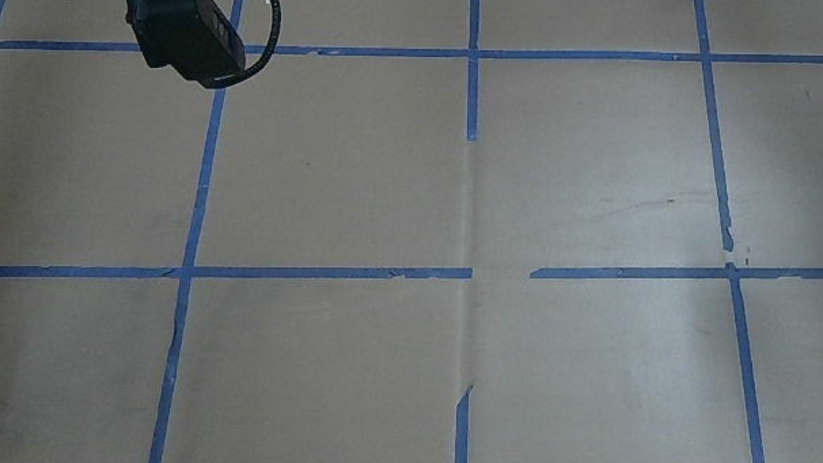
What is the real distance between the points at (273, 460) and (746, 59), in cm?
59.1
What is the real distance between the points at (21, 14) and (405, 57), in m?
0.399
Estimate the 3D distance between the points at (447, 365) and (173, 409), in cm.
22.7
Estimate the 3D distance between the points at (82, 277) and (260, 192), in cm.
16.7
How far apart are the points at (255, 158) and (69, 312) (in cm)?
20.6
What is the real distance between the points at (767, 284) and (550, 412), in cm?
23.1
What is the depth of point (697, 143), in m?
0.937
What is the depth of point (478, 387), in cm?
80.1
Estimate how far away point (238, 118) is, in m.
0.919
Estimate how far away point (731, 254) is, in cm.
87.4
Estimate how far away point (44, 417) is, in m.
0.772
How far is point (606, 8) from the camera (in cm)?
100.4
